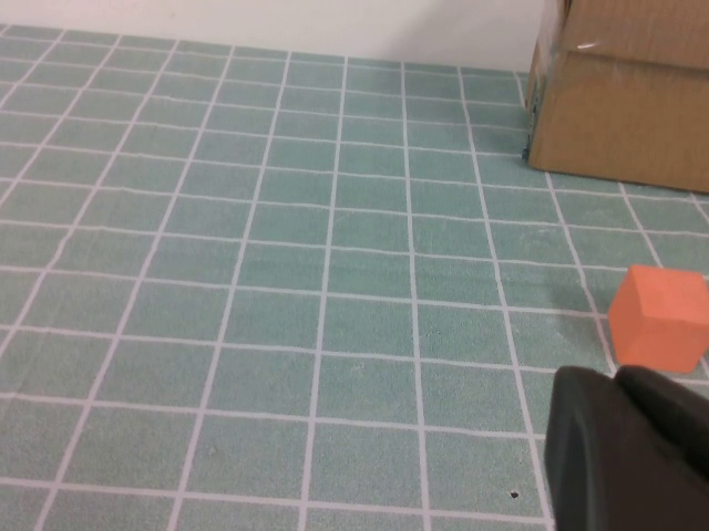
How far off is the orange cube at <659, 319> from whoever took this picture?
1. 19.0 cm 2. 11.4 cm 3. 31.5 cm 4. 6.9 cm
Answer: 3
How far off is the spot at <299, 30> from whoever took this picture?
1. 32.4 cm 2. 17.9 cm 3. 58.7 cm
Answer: 3
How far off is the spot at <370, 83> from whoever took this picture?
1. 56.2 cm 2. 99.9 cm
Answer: 1
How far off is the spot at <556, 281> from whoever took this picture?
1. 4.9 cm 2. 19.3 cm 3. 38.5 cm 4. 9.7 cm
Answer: 3
